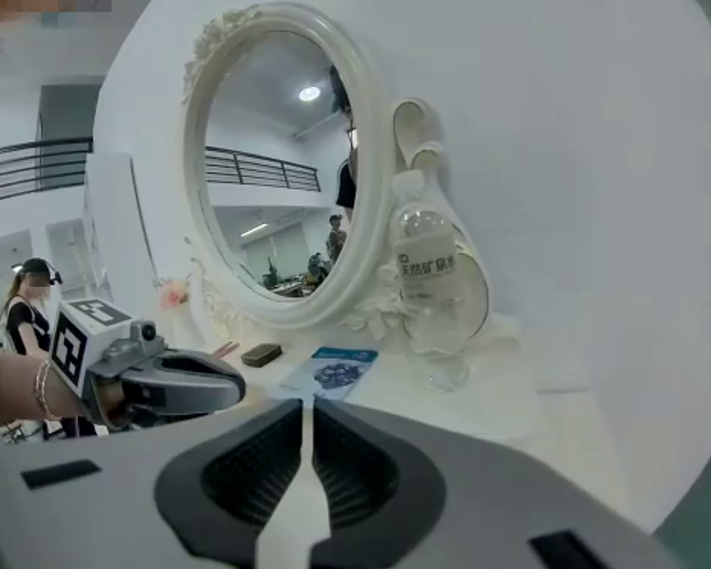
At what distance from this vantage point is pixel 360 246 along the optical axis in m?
0.314

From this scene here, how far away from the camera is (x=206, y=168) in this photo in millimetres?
483

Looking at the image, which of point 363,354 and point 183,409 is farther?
point 363,354

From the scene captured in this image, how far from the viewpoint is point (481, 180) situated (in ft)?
0.876

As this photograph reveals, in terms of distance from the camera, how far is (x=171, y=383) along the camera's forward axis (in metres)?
0.140

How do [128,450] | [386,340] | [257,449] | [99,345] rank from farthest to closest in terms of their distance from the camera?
[386,340]
[99,345]
[257,449]
[128,450]

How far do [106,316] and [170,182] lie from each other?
2.514 ft

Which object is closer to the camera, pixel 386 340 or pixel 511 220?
pixel 511 220

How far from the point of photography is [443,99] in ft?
0.812

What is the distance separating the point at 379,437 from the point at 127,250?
1390mm

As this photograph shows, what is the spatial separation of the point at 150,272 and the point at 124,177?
0.577m

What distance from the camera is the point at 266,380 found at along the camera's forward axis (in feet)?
1.128

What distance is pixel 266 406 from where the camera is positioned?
0.308 feet

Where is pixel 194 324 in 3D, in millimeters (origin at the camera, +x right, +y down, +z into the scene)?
(-487, 124, 586)

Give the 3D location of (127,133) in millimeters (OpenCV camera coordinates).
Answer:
(-1309, -937, 798)

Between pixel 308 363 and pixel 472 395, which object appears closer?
pixel 472 395

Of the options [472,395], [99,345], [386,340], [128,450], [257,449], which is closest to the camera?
[128,450]

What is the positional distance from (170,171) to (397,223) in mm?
862

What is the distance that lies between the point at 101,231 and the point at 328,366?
4.282 feet

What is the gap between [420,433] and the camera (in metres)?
0.074

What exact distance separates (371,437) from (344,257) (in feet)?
0.911

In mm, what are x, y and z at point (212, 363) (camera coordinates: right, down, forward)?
(-136, 78, 187)

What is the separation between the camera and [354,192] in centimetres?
34.0
